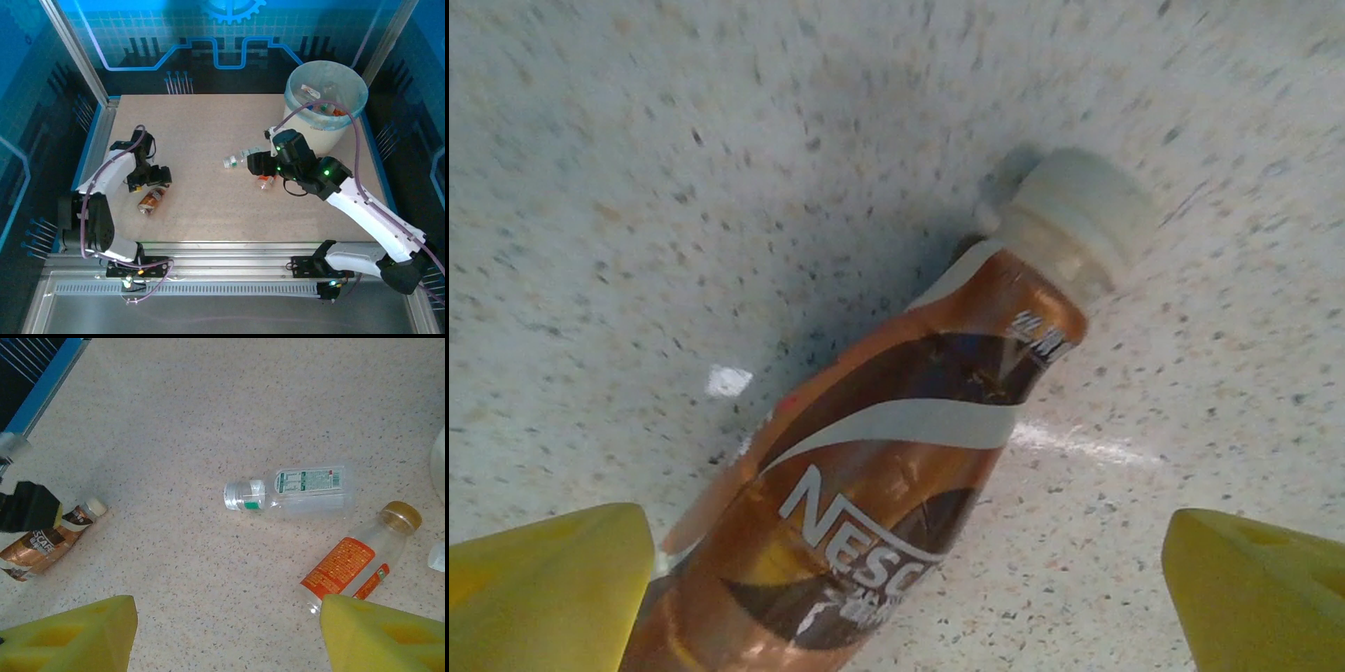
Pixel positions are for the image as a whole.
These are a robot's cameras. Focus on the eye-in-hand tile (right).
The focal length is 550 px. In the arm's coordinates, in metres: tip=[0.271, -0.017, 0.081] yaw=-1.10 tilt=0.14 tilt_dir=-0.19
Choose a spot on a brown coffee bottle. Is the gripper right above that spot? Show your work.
Brown coffee bottle: at (897, 476)
Going straight down, the gripper lands at: (897, 472)
Offset right in the image ≈ 0.000 m
Offset up in the image ≈ -0.001 m
Image right, in the arm's axes = (cos(yaw), sin(yaw)) = (cos(-1.10), sin(-1.10)) = (0.454, -0.891)
Image up, in the arm's axes = (-sin(yaw), cos(yaw)) = (0.891, 0.454)
Move = offset right · image right + offset up · image up = 0.000 · (0.454, -0.891) + (-0.001) · (0.891, 0.454) = (-0.001, 0.000) m
Target = tip + move = (0.271, -0.017) + (-0.001, 0.000) = (0.270, -0.017) m
Length of the move = √((-0.001)² + 0.000²) = 0.001 m
Lined up (within 0.02 m)? 0.001 < 0.02, so yes
